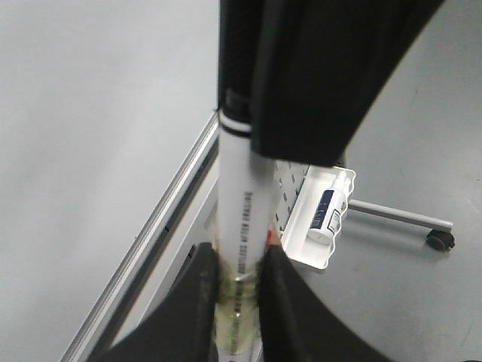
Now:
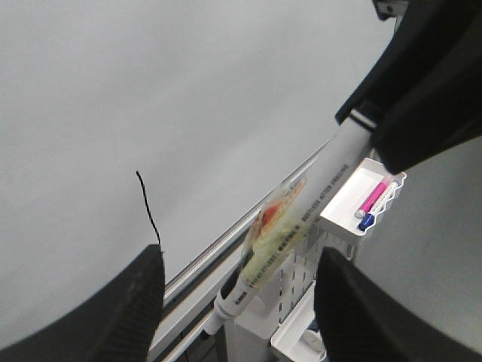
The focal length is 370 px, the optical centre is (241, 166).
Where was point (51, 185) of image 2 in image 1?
out of view
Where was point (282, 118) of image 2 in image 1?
[187, 19]
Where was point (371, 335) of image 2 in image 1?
on the gripper
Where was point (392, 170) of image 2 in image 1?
moved
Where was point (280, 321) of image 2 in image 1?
[281, 229]
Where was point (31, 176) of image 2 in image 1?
out of view
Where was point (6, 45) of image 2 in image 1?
out of view
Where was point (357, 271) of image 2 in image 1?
on the gripper
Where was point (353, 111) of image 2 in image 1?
moved
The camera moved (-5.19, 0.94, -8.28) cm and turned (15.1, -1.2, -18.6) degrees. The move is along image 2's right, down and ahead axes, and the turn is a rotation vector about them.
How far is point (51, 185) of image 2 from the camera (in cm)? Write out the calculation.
Same point in image 1: out of view, so can't triangulate
Estimated depth ≈ 20.7 cm
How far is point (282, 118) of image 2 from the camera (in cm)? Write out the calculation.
Same point in image 1: (187, 19)
Lens distortion: small
Without the rotation = (187, 19) rotated by (-15.1, 1.2, 18.6) degrees = (229, 115)
Parallax in x = 229 − 282 = -53 px
Pixels from centre = 229 − 241 = -12 px
Depth = (focal length × move right − pixels from centre × move ahead) / parallax = (370 × (-5.19) − (-12) × (-8.28)) / (-53) = (-1920.3 − 99.36) / (-53) = -2019.66 / (-53) = 38.1 cm
